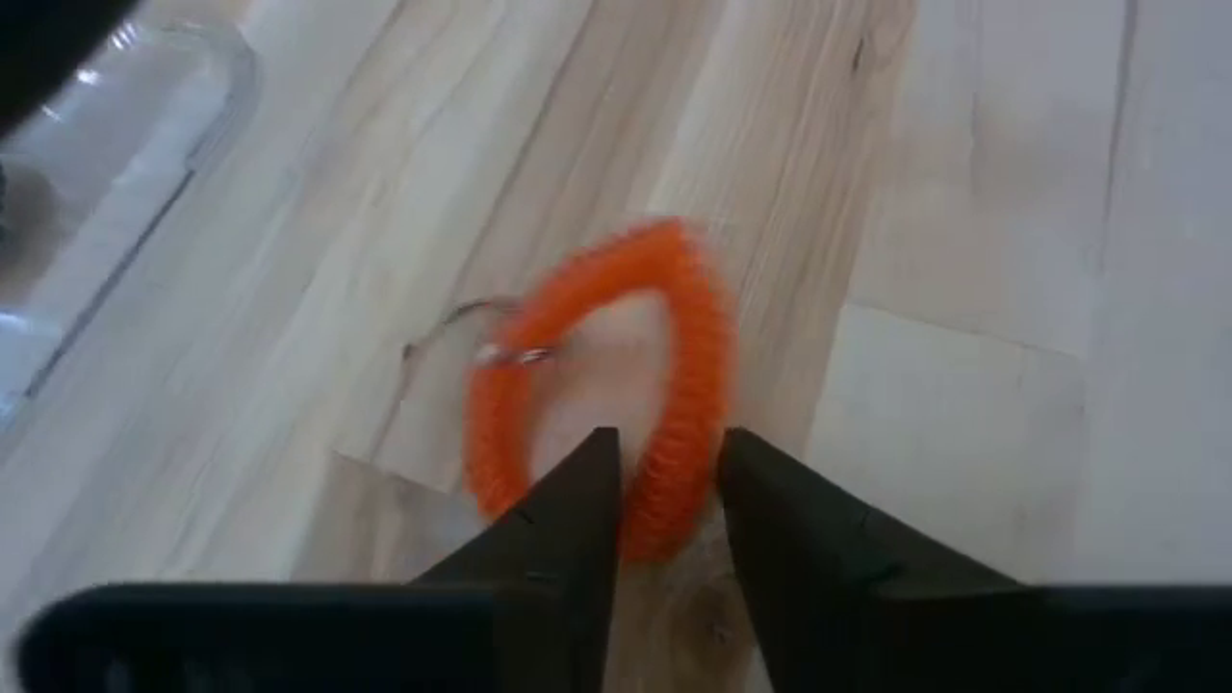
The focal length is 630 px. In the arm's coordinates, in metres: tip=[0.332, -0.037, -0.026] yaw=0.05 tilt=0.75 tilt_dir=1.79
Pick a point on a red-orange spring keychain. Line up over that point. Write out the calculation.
Red-orange spring keychain: pixel (616, 387)
Spot straight below the gripper: (677, 461)
Offset right in the image ≈ -0.008 m
Offset up in the image ≈ 0.008 m
Image right, in the arm's axes = (cos(yaw), sin(yaw)) = (cos(0.05), sin(0.05)) = (0.999, 0.050)
Image up, in the arm's axes = (-sin(yaw), cos(yaw)) = (-0.050, 0.999)
Move = offset right * image right + offset up * image up = -0.008 * (0.999, 0.050) + 0.008 * (-0.050, 0.999) = (-0.008, 0.008) m
Goal = tip + move = (0.332, -0.037) + (-0.008, 0.008) = (0.324, -0.029) m
Distance to move = sqrt((-0.008)^2 + 0.008^2) = 0.011 m
Lined up before moving (within 0.02 m)? 0.011 < 0.02, so yes
